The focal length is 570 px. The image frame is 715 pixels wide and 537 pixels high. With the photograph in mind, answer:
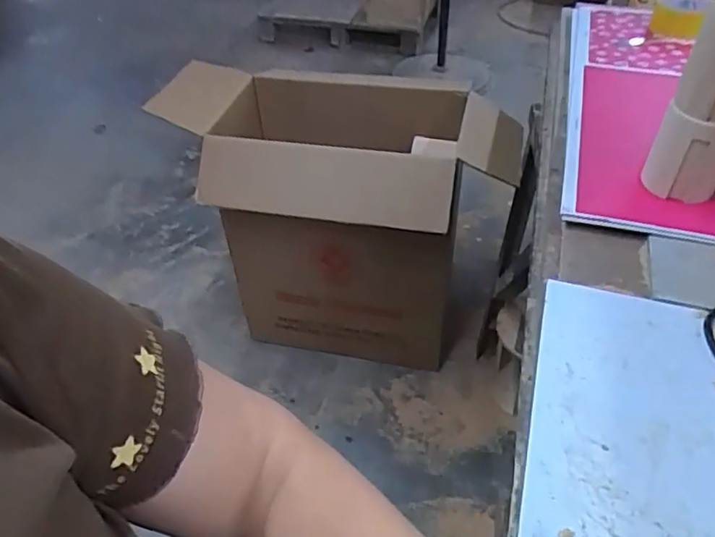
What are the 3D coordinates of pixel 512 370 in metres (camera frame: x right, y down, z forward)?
(0.353, 0.232, 1.308)

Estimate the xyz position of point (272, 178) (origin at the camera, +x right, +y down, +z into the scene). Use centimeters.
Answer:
(-15.0, -15.8, 100.6)

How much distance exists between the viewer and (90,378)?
0.712ft

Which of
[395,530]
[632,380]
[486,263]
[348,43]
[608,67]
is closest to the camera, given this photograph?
[395,530]

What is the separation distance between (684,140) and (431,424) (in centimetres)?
80.2

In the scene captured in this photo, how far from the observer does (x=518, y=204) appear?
3.576 feet

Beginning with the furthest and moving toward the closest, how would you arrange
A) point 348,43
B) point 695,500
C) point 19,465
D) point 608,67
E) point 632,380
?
1. point 348,43
2. point 608,67
3. point 632,380
4. point 695,500
5. point 19,465

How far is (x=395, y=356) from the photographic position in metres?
1.329

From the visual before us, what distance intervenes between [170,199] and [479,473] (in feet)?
4.166

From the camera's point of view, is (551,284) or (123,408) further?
(551,284)

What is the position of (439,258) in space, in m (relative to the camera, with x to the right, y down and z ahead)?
(0.147, -0.017, 1.021)

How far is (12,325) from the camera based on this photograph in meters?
0.190

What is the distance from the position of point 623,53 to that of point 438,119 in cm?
35.2

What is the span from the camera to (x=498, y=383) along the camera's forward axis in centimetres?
129.0

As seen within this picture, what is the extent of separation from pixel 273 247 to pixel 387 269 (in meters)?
0.235

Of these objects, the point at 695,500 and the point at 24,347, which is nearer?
the point at 24,347

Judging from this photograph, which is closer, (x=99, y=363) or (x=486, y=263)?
(x=99, y=363)

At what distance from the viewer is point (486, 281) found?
1.511 meters

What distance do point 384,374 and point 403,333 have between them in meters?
0.126

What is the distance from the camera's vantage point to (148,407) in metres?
0.240

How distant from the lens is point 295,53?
2.699m

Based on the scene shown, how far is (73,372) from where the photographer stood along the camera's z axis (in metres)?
0.210

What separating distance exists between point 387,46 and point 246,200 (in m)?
1.955
